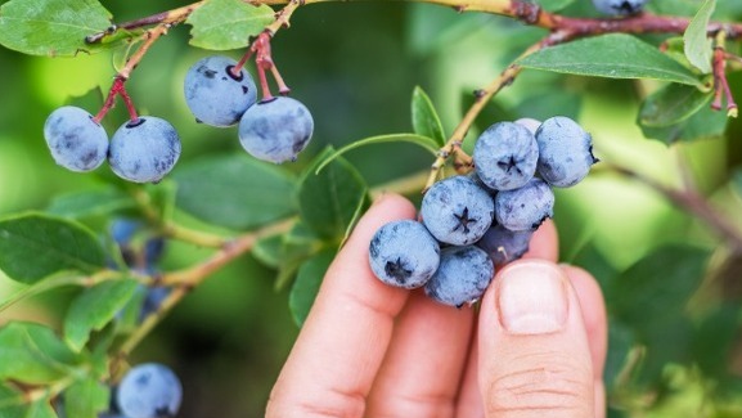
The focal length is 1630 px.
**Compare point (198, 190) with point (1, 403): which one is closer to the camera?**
point (1, 403)

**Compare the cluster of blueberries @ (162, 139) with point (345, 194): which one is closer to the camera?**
cluster of blueberries @ (162, 139)

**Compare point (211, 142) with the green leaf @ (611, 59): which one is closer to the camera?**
green leaf @ (611, 59)

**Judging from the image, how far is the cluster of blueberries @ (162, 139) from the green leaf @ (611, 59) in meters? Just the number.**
0.072

